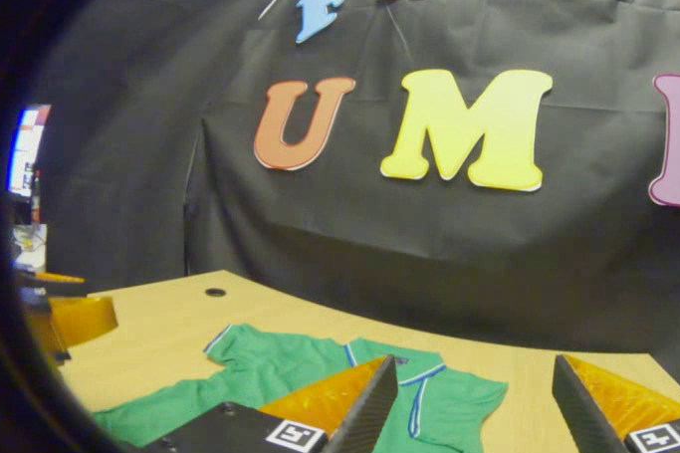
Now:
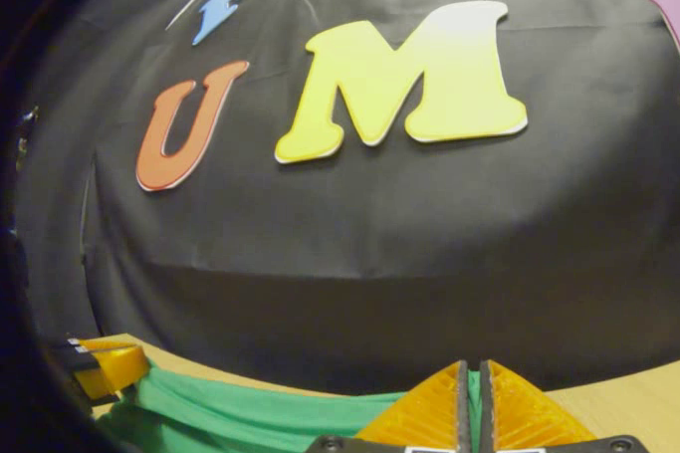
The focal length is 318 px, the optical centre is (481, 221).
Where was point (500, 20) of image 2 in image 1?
[544, 94]
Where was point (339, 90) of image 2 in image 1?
[427, 132]
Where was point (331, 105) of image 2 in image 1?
[421, 142]
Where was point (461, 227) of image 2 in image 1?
[487, 239]
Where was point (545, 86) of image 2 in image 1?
[561, 158]
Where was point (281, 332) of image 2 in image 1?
[366, 278]
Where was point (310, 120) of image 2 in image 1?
[406, 151]
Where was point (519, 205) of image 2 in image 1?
[521, 234]
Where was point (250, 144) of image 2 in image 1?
[358, 153]
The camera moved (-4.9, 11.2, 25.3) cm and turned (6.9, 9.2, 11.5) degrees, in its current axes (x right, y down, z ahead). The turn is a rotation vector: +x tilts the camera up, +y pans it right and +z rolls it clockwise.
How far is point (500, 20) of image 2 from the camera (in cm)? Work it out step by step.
In image 1: (544, 94)
Lens distortion: too large to triangulate
Estimated depth ≈ 38.7 cm
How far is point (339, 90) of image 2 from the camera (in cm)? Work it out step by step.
In image 1: (427, 132)
Lens distortion: too large to triangulate
Estimated depth ≈ 38.2 cm
